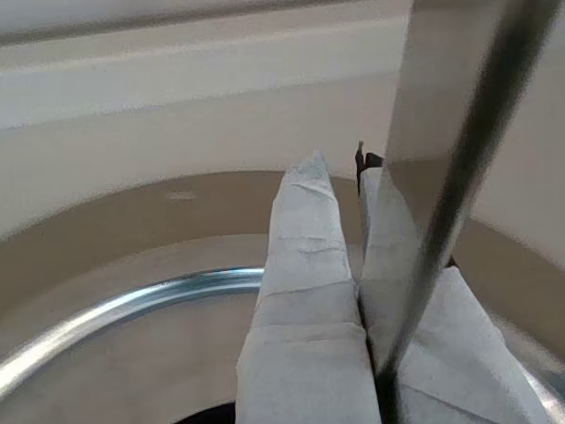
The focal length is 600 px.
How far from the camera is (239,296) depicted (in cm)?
19.3

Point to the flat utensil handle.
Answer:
(484,51)

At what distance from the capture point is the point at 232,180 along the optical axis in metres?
0.21

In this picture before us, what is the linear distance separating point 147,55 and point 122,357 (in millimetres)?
110

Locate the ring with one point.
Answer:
[169, 293]

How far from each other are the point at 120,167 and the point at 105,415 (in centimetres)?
8.9

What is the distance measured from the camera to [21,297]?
0.19 meters

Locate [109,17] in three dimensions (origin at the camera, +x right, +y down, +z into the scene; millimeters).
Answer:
(-68, -76, 234)

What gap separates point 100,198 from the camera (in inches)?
8.32

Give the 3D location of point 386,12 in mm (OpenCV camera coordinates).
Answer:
(41, -80, 235)

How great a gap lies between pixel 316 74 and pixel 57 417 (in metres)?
0.16

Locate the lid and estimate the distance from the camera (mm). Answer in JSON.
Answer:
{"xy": [95, 364], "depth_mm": 183}

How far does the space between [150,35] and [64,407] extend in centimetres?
13.2

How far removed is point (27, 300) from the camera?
18.9 cm

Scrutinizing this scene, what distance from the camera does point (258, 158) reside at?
0.738 feet

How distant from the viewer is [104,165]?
8.77 inches

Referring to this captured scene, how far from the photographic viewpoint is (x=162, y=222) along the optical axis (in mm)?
205
